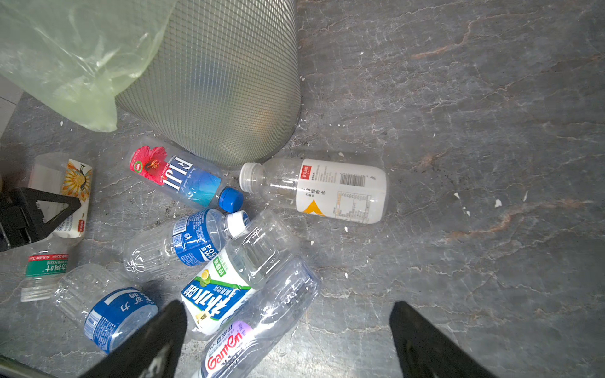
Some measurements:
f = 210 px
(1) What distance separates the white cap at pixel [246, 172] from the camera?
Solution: about 29.0 cm
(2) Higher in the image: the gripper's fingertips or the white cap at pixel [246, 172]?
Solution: the white cap at pixel [246, 172]
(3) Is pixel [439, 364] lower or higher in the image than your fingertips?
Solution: lower
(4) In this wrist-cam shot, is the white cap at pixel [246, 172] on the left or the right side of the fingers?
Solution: left
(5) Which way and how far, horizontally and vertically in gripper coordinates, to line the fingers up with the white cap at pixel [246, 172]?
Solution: left by 6.4 cm; down by 2.3 cm
